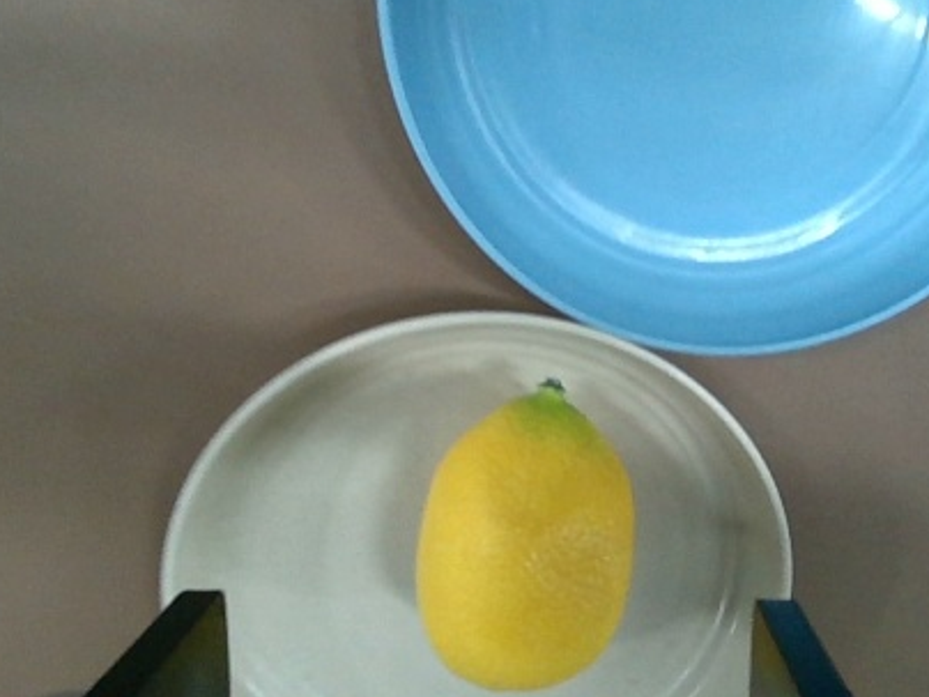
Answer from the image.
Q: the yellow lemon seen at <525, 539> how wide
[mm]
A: 59 mm
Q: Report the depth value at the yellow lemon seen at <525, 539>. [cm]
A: 23.5 cm
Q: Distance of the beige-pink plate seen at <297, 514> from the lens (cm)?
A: 28.2 cm
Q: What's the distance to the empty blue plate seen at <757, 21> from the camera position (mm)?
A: 251 mm
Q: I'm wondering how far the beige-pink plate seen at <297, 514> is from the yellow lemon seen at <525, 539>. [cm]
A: 8.8 cm
